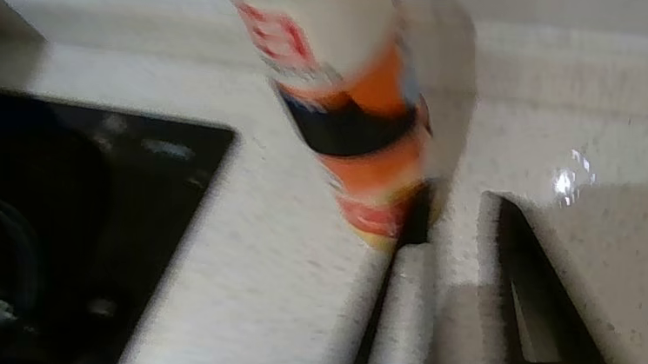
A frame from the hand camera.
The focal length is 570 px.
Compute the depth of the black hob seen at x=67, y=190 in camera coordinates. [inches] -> Close to 15.2 in.
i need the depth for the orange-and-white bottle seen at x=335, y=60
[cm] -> Roughly 18.1 cm from the viewpoint.
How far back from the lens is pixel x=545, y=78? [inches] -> Estimated at 13.1 in.
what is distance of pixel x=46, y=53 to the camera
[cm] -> It's roughly 46.9 cm from the lens.
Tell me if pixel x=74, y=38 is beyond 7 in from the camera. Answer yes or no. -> Yes.
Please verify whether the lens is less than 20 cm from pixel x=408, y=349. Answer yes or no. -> No.
